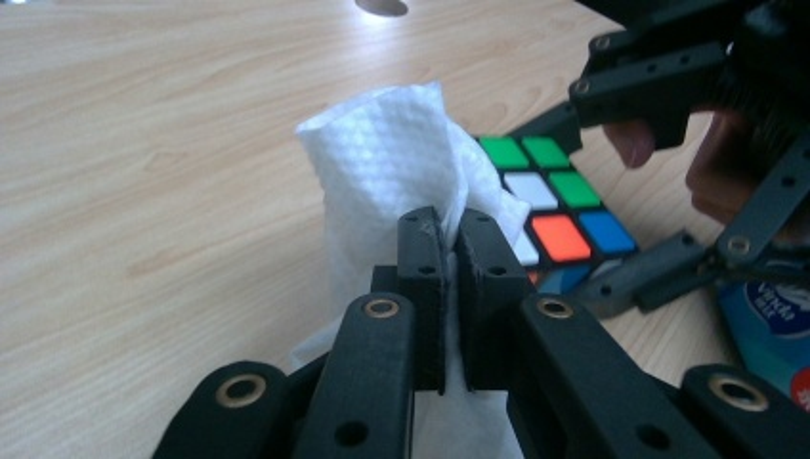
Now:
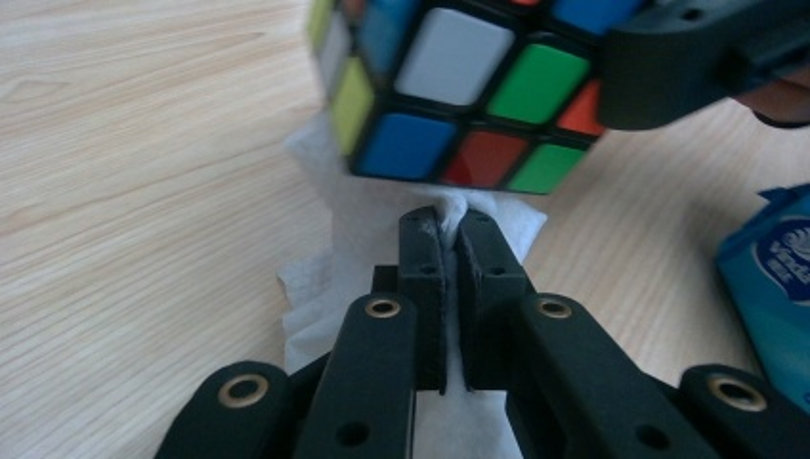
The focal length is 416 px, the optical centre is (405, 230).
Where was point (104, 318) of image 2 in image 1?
[223, 332]
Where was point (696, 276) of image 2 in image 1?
[698, 311]
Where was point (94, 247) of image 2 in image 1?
[213, 279]
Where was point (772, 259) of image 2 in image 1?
[759, 297]
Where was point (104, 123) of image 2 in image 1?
[213, 183]
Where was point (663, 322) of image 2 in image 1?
[665, 350]
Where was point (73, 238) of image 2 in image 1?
[198, 272]
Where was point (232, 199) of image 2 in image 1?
[308, 243]
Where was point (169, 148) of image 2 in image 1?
[261, 202]
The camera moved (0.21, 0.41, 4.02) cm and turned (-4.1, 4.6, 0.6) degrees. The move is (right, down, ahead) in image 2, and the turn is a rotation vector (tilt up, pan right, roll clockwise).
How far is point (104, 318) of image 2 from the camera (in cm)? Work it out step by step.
Match in image 1: (223, 332)
Lens distortion: small
Corrected for the turn = (223, 332) rotated by (4.1, -4.6, -0.6) degrees = (186, 306)
Parallax in x = 186 - 104 = 82 px
Pixels from centre = 186 - 405 = -219 px
Depth = (focal length * move right - pixels from centre * move ahead) / parallax = (416 * 0.21 - (-219) * 4.02) / 82 = (87.36 - (-880.38)) / 82 = 967.74 / 82 = 11.8 cm
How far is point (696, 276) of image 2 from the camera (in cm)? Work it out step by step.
Match in image 1: (698, 311)
Lens distortion: small
Corrected for the turn = (698, 311) rotated by (4.1, -4.6, -0.6) degrees = (648, 274)
Parallax in x = 648 - 696 = -48 px
Pixels from centre = 648 - 405 = 243 px
Depth = (focal length * move right - pixels from centre * move ahead) / parallax = (416 * 0.21 - 243 * 4.02) / (-48) = (87.36 - 976.86) / (-48) = -889.5 / (-48) = 18.5 cm
